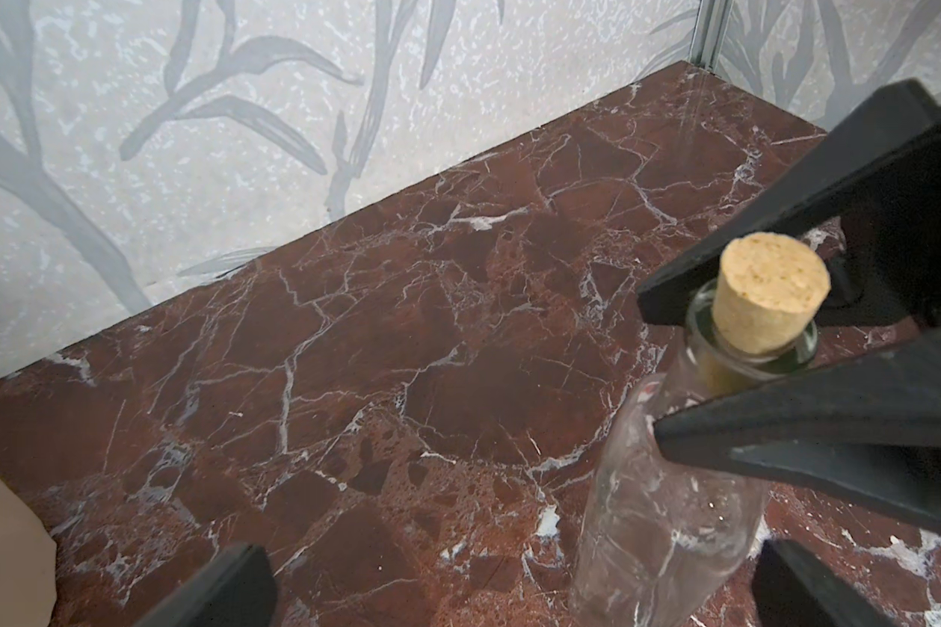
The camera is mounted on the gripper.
Q: aligned with the cork within 0.03 metres? Write 1 for yes and 0 for no.
A: 0
Q: remaining TCP advance to the cork? [meters]
A: 0.035
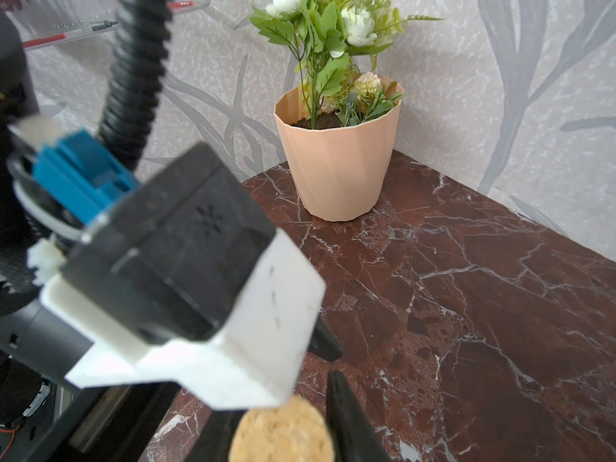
Q: remaining TCP advance to the flower pot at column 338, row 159? [meters]
A: 0.318
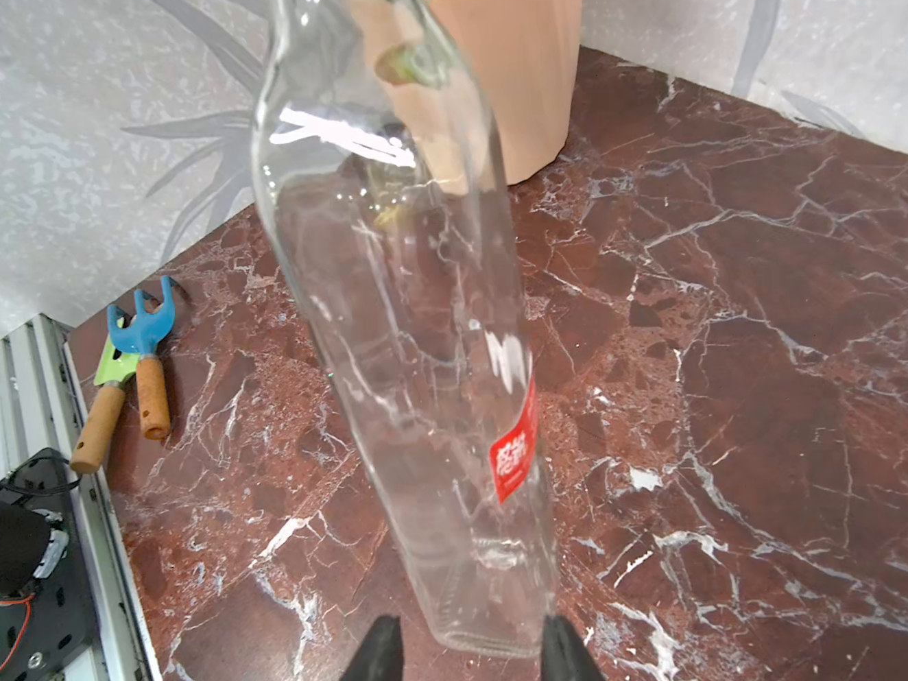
Q: remaining TCP advance to the flower pot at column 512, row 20? [meters]
A: 0.369
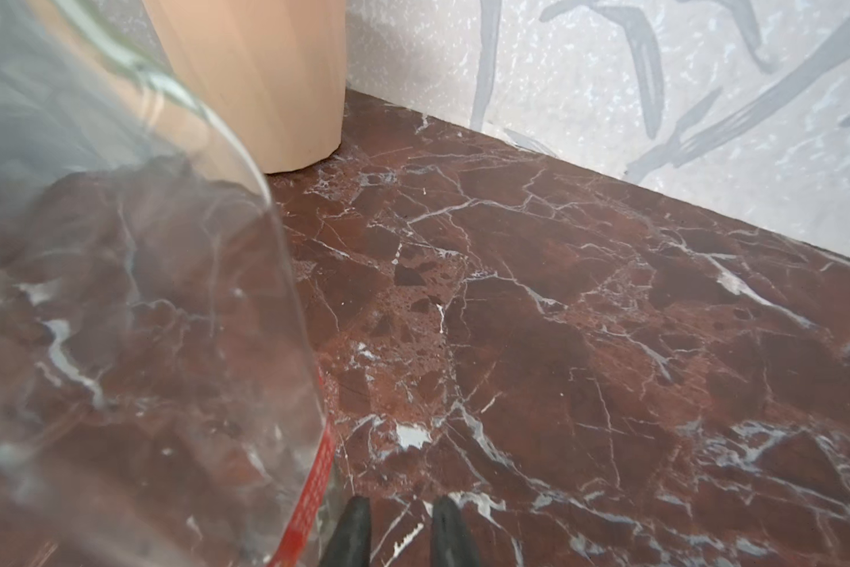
Q: remaining TCP advance to the flower pot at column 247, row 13? [meters]
A: 0.317
